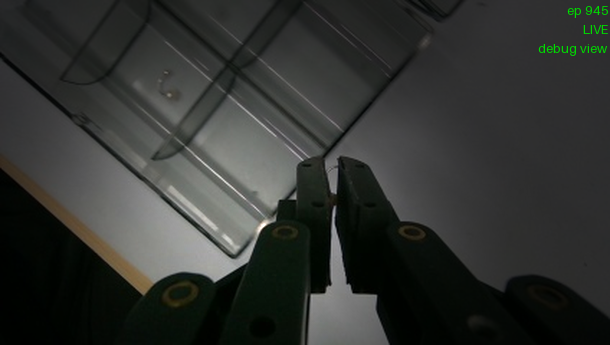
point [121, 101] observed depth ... 6.7 inches
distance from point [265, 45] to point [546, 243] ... 7.2 inches
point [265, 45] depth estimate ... 6.4 inches
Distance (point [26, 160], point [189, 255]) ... 4.3 inches
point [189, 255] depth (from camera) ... 7.1 inches
